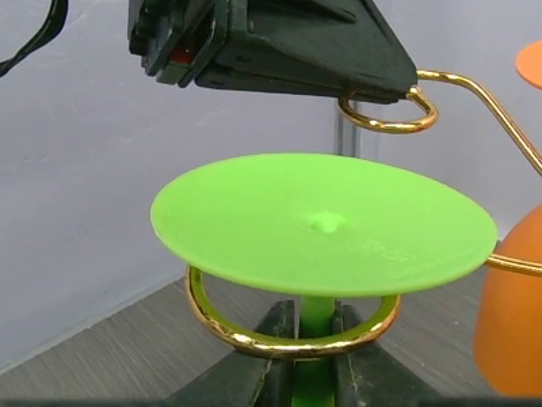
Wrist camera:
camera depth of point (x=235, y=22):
17 centimetres.
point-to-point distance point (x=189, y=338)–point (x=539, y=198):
44 centimetres.
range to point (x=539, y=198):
61 centimetres.
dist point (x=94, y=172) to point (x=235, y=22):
46 centimetres.
